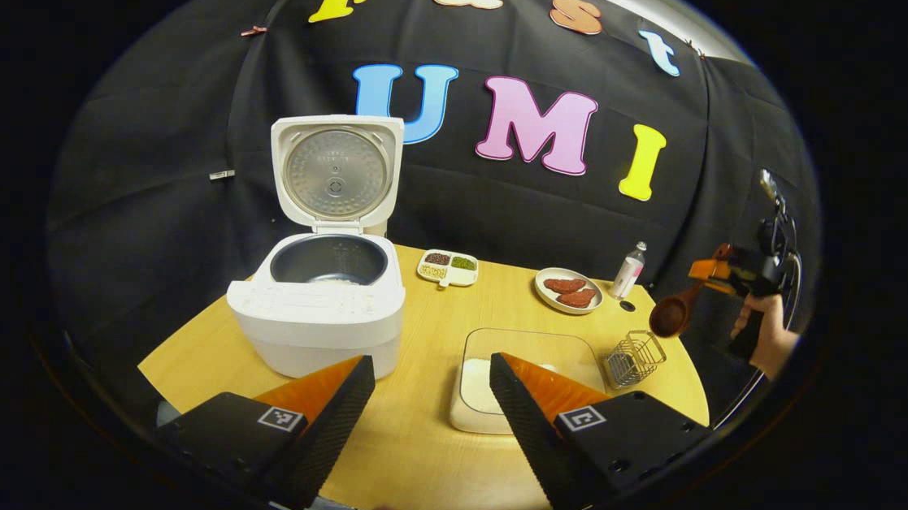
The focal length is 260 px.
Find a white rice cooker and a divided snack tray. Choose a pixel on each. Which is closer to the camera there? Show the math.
White rice cooker: at (319, 313), depth ≈ 24.7 cm
Divided snack tray: at (448, 267), depth ≈ 68.2 cm
Depths: 24.7 < 68.2
Answer: white rice cooker
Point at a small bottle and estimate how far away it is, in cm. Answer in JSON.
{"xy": [627, 270], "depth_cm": 57.2}
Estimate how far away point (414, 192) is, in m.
0.790
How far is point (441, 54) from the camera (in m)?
0.587
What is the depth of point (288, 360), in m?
0.270
